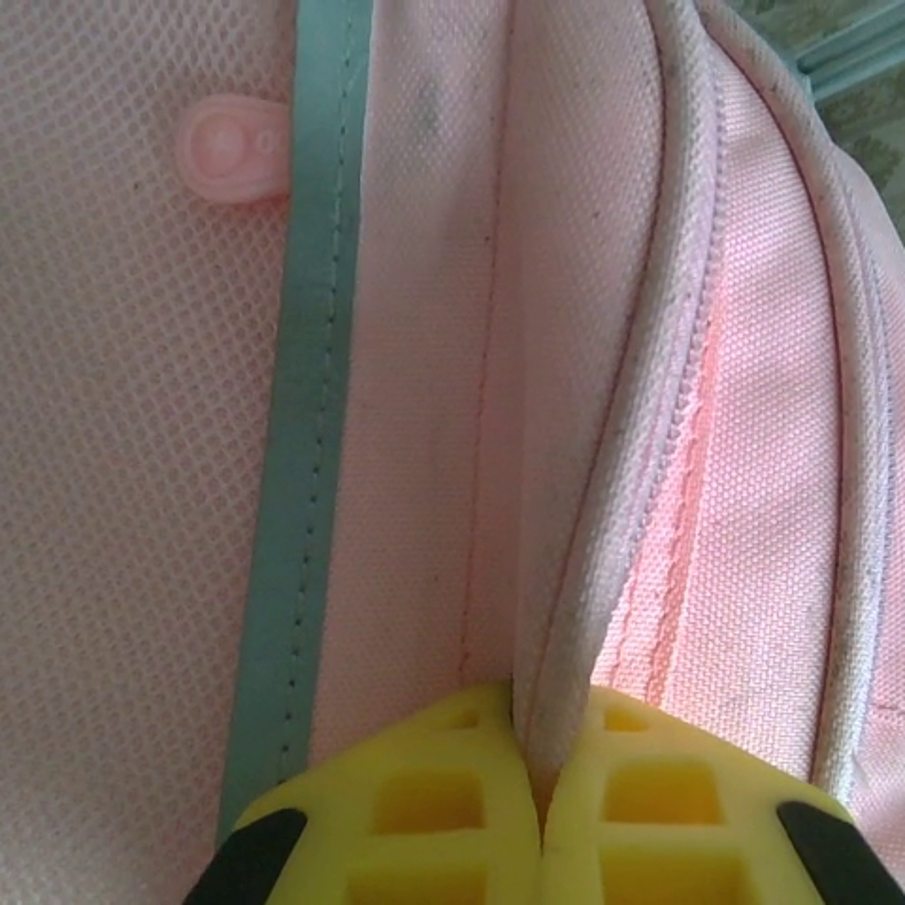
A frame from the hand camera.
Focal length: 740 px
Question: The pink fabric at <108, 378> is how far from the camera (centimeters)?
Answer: 10 centimeters

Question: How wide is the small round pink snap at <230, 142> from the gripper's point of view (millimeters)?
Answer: 15 millimeters

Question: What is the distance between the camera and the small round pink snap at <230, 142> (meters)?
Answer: 0.09 meters

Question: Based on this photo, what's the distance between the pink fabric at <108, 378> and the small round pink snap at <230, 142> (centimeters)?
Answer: 4 centimeters

